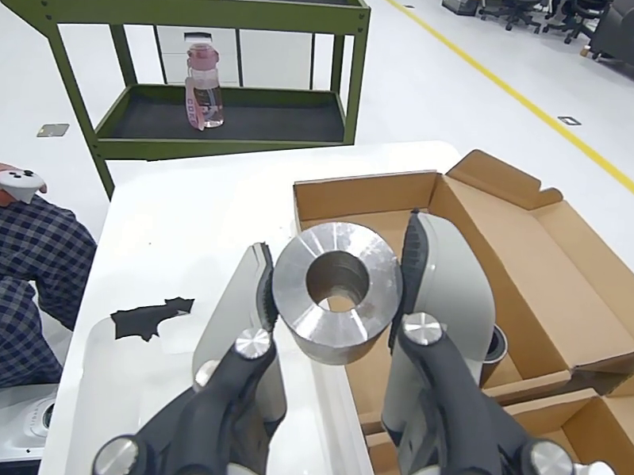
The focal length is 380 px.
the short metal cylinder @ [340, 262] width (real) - 3.8 centimetres
